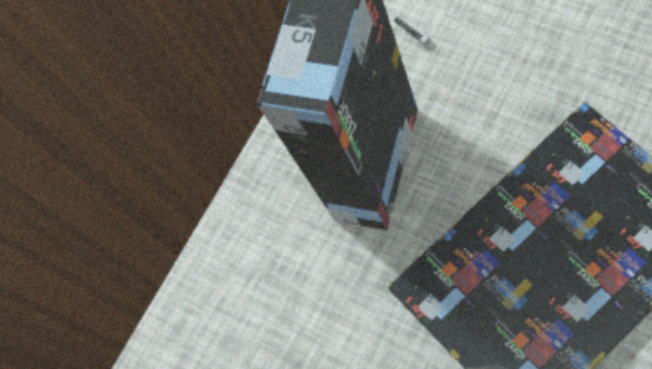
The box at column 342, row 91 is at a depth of nineteen inches.
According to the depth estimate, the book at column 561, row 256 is twenty-three inches from the camera.
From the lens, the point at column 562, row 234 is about twenty-three inches away.
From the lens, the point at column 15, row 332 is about thirty-seven inches away.
